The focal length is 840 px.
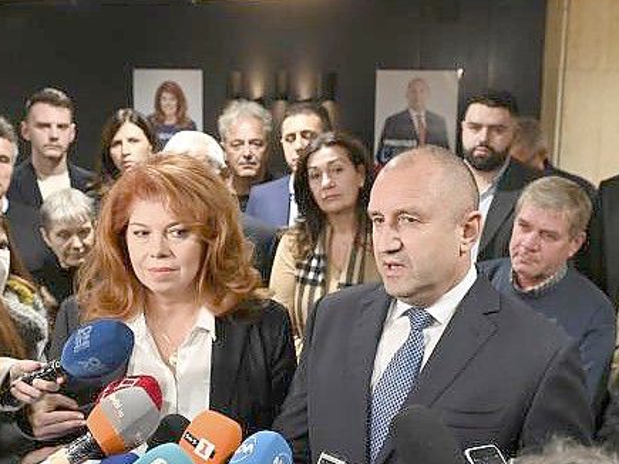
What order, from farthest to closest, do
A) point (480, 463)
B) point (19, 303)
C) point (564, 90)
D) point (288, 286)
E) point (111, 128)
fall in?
point (564, 90) > point (111, 128) > point (288, 286) > point (19, 303) > point (480, 463)

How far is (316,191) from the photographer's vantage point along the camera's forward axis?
3.42 m

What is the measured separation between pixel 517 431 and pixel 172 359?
868mm

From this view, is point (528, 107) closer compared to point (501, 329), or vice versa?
point (501, 329)

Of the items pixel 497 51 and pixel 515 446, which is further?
pixel 497 51

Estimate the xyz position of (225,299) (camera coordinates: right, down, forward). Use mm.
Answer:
(-217, 175, 2167)

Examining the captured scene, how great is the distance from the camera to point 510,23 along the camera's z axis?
599cm

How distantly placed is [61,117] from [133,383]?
9.49 ft

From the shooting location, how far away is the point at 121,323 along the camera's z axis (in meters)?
2.05

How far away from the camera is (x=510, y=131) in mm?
4293

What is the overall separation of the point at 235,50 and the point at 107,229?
4.93m

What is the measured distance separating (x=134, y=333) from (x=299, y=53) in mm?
4860

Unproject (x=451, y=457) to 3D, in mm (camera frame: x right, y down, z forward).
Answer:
(249, 395, 1472)

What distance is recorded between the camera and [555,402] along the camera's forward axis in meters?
1.81

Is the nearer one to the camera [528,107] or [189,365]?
[189,365]

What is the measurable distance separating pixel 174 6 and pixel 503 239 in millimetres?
4215

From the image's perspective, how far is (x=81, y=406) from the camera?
6.90 ft

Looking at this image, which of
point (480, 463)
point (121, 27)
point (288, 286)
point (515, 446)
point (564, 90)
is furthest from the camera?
point (121, 27)

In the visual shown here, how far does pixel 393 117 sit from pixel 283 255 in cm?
316

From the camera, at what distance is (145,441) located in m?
1.83

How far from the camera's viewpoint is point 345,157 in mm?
3409

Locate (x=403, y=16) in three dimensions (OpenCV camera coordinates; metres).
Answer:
(0.69, -1.59, 6.31)

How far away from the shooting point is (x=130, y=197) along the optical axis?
84.4 inches
